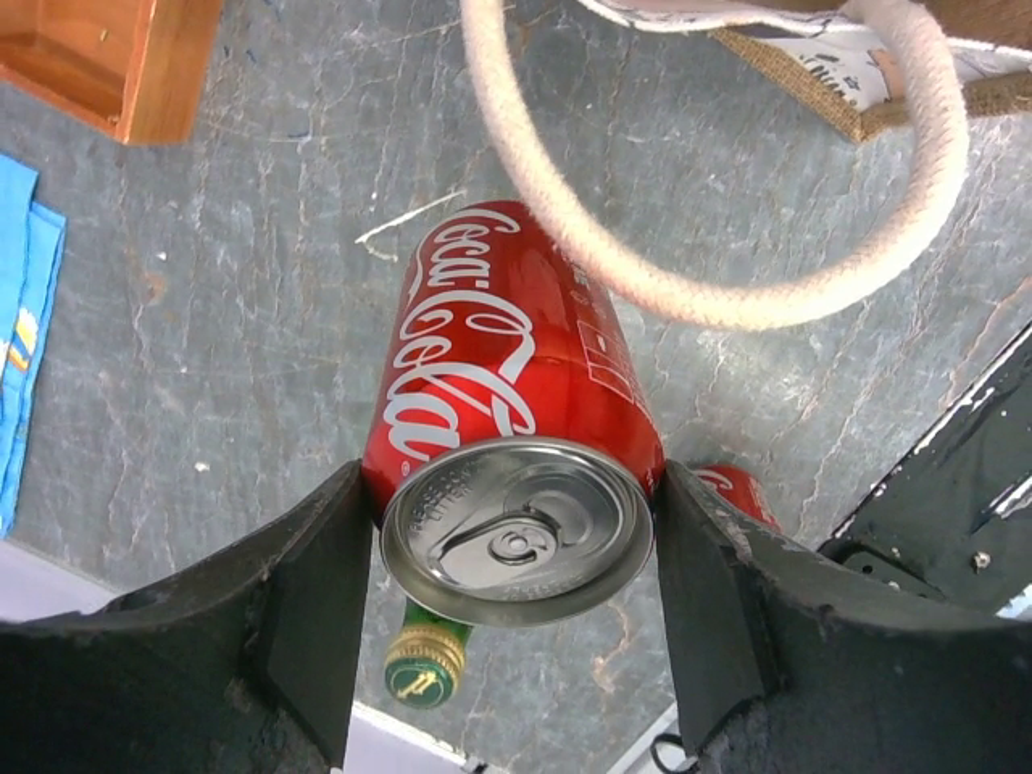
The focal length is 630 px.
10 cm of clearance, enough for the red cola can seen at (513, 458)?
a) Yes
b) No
a) Yes
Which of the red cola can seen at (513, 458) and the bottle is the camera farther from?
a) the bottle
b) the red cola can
a) the bottle
